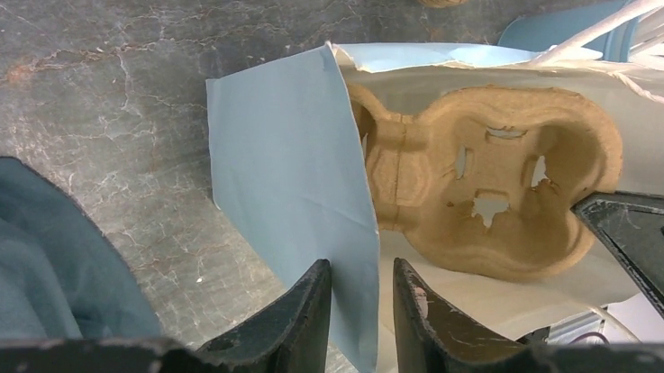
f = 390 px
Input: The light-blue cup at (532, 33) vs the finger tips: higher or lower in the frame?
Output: higher
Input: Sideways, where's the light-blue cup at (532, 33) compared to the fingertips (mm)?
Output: 194 right
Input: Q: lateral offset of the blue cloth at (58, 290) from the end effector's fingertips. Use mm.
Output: 190 left
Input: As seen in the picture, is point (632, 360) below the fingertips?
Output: yes
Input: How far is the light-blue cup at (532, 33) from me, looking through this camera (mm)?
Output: 439
